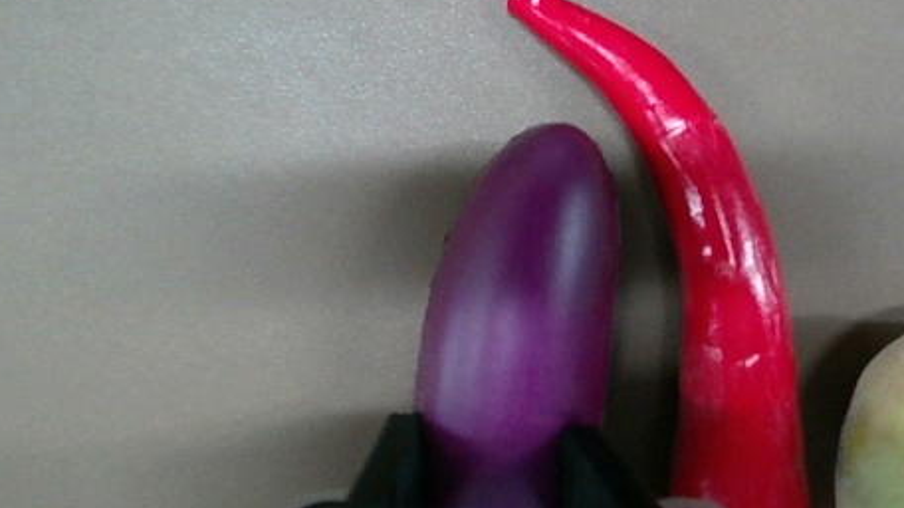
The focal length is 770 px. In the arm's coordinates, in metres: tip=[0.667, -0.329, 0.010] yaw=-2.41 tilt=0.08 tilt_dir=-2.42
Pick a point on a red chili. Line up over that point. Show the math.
Red chili: at (740, 439)
Going straight down, the gripper lands at: (497, 460)
Error right in the picture ≈ 0.051 m
Error up in the picture ≈ 0.004 m
Picture right, in the arm's axes = (cos(yaw), sin(yaw)) = (cos(-2.41), sin(-2.41)) = (-0.744, -0.668)
Picture up, in the arm's axes = (-sin(yaw), cos(yaw)) = (0.668, -0.744)
Move = error right × picture right + error up × picture up = 0.051 × (-0.744, -0.668) + 0.004 × (0.668, -0.744) = (-0.035, -0.037) m
Goal = tip + move = (0.667, -0.329) + (-0.035, -0.037) = (0.632, -0.366) m
Length of the move = √((-0.035)² + (-0.037)²) = 0.051 m
Already lined up (within 0.02 m)? 0.051 ≥ 0.02, so no
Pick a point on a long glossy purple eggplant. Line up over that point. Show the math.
Long glossy purple eggplant: at (520, 318)
Going straight down, the gripper lands at: (497, 460)
Error right in the picture ≈ 0.005 m
Error up in the picture ≈ 0.037 m
Picture right, in the arm's axes = (cos(yaw), sin(yaw)) = (cos(-2.41), sin(-2.41)) = (-0.744, -0.668)
Picture up, in the arm's axes = (-sin(yaw), cos(yaw)) = (0.668, -0.744)
Move = error right × picture right + error up × picture up = 0.005 × (-0.744, -0.668) + 0.037 × (0.668, -0.744) = (0.021, -0.031) m
Goal = tip + move = (0.667, -0.329) + (0.021, -0.031) = (0.688, -0.360) m
Length of the move = √(0.021² + (-0.031)²) = 0.037 m
Already lined up (within 0.02 m)? 0.037 ≥ 0.02, so no
